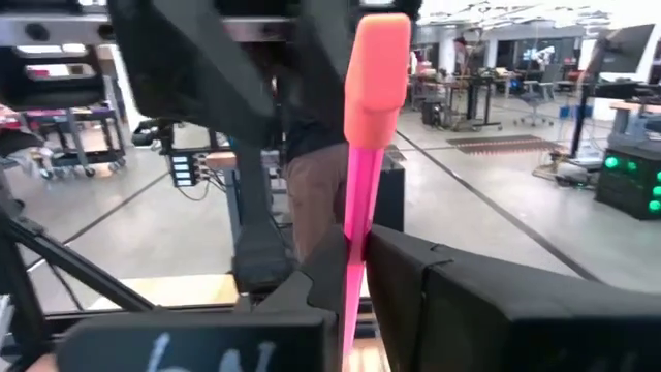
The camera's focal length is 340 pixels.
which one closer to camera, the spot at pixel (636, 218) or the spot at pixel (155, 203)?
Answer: The spot at pixel (636, 218).
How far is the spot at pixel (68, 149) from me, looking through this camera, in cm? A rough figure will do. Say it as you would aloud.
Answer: Four hundred fourteen centimetres.
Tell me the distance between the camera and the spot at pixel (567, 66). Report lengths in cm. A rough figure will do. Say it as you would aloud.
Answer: Four hundred eighty-two centimetres.
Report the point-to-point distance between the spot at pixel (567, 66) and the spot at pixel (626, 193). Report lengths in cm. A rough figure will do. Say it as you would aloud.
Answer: Two hundred eighty-four centimetres.
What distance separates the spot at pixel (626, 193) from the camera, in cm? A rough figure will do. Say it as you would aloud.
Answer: Two hundred eighty-two centimetres.
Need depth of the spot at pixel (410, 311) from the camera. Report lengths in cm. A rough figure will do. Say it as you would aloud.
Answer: Seven centimetres.
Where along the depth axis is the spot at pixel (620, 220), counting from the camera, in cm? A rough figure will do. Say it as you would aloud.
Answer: Two hundred seventy-one centimetres.
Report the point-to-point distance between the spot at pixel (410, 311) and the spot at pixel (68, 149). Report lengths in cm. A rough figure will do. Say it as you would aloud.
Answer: Five hundred twenty-four centimetres.
